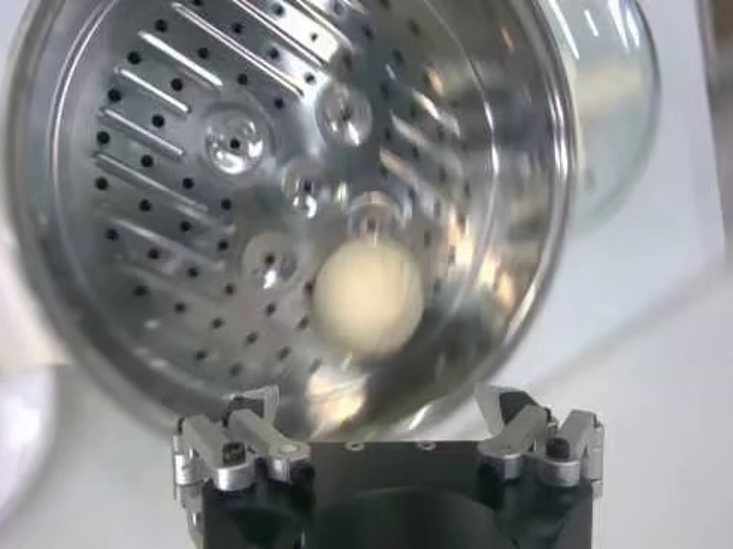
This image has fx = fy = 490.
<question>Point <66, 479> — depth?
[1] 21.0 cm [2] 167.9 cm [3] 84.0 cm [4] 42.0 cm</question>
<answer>[4] 42.0 cm</answer>
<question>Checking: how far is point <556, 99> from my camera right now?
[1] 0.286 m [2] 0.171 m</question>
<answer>[1] 0.286 m</answer>
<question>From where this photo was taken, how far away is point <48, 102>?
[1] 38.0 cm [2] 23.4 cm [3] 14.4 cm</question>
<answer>[2] 23.4 cm</answer>
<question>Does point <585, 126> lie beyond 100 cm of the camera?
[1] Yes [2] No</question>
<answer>[2] No</answer>
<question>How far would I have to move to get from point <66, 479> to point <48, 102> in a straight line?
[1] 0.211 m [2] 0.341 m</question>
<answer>[2] 0.341 m</answer>
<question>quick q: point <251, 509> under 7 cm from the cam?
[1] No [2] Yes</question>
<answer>[1] No</answer>
